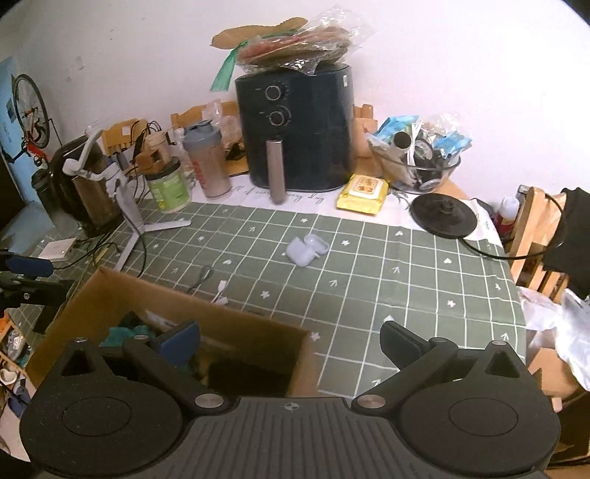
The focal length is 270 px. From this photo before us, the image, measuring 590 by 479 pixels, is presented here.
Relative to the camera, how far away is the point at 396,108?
707 mm

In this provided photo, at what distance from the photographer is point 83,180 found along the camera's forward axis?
535 millimetres

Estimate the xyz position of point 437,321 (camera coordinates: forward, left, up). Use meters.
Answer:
(0.355, -0.212, -0.094)

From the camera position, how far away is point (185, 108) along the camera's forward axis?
1.001m

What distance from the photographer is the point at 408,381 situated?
6.5 cm

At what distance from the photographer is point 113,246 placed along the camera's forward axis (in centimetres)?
58.3

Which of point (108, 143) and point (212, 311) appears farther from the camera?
point (108, 143)

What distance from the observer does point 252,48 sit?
386mm

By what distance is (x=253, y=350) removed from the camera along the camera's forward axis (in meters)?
0.235

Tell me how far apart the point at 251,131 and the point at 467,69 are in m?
0.645

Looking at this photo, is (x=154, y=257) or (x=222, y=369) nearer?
(x=222, y=369)

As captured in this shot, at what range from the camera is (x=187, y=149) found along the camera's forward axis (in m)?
0.556

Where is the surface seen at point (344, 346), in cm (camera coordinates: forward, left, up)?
(35.1, -7.1, -12.1)

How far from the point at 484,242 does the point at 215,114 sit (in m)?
0.851

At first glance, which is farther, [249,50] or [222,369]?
[249,50]

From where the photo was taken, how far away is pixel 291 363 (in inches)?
8.93

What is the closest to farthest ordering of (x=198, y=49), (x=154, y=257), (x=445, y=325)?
(x=445, y=325)
(x=154, y=257)
(x=198, y=49)

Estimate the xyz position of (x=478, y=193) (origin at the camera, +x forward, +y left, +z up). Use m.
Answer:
(0.769, -0.641, 0.215)

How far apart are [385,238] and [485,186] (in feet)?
1.879

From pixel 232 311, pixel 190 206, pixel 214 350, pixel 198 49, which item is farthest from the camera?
pixel 198 49

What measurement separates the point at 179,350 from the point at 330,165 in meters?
0.549

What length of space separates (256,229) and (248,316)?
1.202ft

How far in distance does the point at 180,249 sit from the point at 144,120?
0.999 meters
